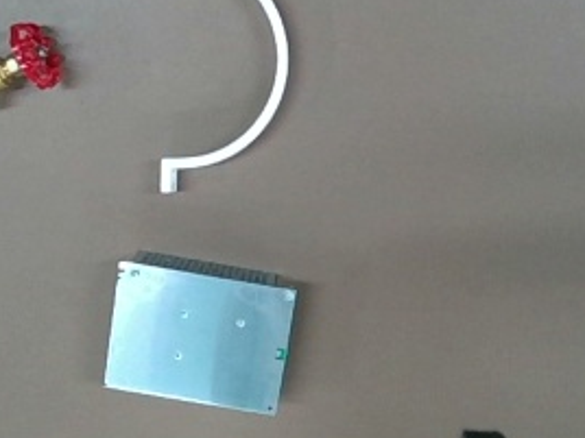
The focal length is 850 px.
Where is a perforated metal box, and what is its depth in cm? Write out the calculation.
Location: (199, 327)
Edges: (112, 317), (286, 347)
Span in pixels = √((286 − 112)² + (347 − 317)²) = 177 px
Physical span ≈ 13.0 cm
Depth = focal length × physical span / span in pixels = 850 × 13.0 / 177 = 62.4 cm
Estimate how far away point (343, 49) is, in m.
0.625
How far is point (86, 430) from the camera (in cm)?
67.6
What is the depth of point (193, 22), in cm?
62.8
